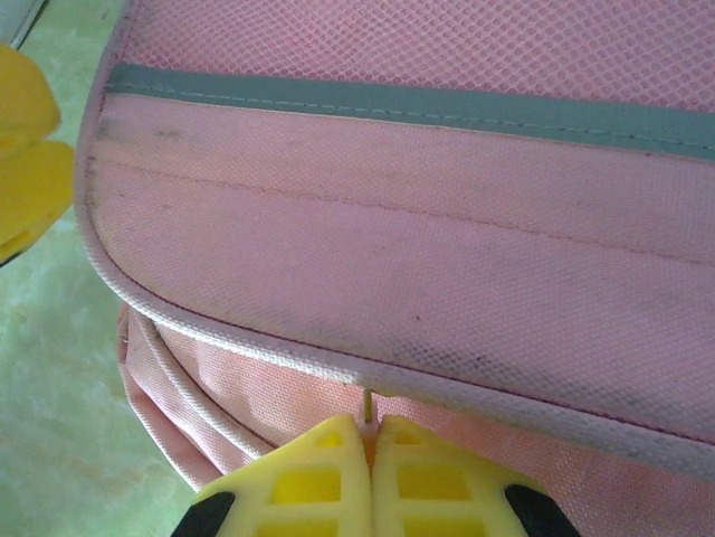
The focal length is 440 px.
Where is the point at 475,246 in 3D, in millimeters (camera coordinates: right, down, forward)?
(22, -4, 83)

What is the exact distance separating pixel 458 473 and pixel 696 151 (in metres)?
0.072

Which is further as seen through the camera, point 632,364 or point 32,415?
point 32,415

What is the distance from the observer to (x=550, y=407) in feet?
0.226

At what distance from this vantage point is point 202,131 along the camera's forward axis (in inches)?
4.16

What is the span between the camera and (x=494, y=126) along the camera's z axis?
8.8cm

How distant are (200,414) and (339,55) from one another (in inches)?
4.58

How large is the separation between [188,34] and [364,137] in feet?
0.190

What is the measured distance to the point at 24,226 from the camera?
0.425 ft

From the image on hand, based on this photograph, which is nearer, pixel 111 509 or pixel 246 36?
pixel 246 36

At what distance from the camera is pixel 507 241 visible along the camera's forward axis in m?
0.082

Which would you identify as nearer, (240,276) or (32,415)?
(240,276)

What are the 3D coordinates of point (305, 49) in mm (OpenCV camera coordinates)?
(-13, -52, 103)

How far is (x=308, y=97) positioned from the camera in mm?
100

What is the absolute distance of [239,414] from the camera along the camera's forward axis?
13.2 cm

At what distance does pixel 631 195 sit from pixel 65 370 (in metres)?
0.297

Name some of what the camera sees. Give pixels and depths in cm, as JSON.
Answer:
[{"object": "backpack", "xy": [392, 224], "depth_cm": 8.9}]

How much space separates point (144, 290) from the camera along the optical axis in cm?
9.3
